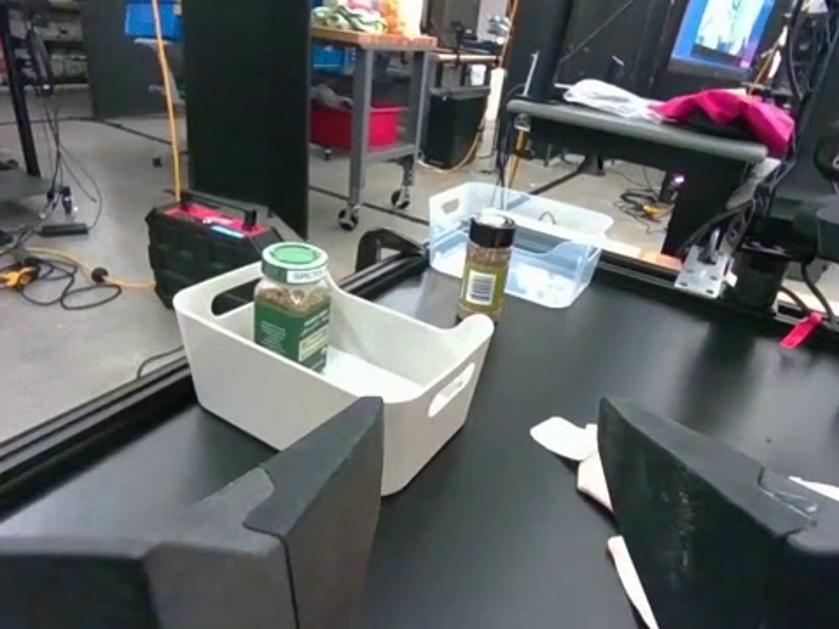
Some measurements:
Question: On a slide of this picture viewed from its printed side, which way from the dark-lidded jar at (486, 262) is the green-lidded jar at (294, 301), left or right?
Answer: Left.

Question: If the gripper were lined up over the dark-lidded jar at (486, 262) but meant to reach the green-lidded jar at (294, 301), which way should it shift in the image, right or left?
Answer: Left.

